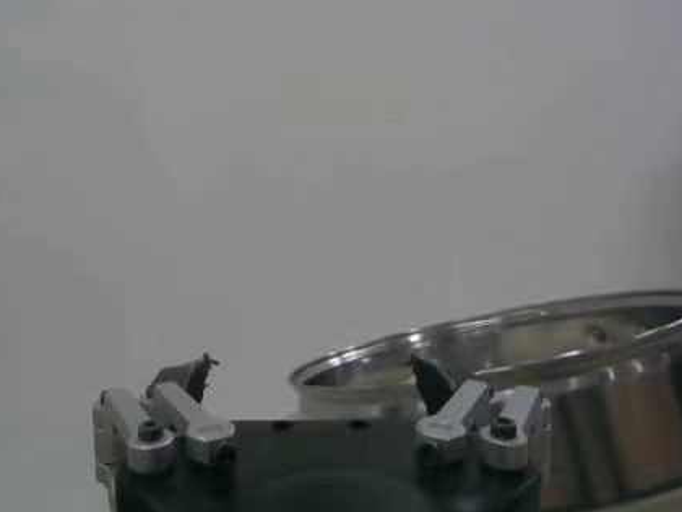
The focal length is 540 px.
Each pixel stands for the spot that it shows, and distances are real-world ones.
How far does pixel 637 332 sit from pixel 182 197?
52.2 centimetres

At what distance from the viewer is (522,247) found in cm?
84.4

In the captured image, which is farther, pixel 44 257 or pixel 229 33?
pixel 229 33

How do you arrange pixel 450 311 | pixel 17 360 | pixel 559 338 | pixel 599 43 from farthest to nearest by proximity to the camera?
pixel 599 43 > pixel 450 311 > pixel 17 360 > pixel 559 338

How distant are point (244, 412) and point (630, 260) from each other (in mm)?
653

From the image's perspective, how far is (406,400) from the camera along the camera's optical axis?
29.8 cm

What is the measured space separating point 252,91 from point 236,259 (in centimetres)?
23.3

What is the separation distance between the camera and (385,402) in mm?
300

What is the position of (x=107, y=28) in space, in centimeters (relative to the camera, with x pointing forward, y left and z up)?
(66.9, 30.9, 30.1)

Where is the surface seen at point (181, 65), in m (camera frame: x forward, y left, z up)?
(0.697, 0.217, 0.257)

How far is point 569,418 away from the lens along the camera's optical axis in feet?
0.87

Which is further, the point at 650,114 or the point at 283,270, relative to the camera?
the point at 650,114

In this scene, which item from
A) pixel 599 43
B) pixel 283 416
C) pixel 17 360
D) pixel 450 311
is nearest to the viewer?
pixel 17 360

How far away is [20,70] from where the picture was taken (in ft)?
2.07

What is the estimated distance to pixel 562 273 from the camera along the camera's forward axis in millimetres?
862

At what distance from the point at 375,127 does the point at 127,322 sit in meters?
0.44

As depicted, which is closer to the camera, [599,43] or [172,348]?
[172,348]

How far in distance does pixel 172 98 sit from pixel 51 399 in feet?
1.36

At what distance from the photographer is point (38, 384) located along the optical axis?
24.42 inches

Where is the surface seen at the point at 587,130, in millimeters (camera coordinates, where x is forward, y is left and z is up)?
(897, -391, 201)

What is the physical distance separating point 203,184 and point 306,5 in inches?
11.88

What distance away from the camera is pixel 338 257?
29.62 inches

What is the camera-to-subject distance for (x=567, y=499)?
0.858 feet
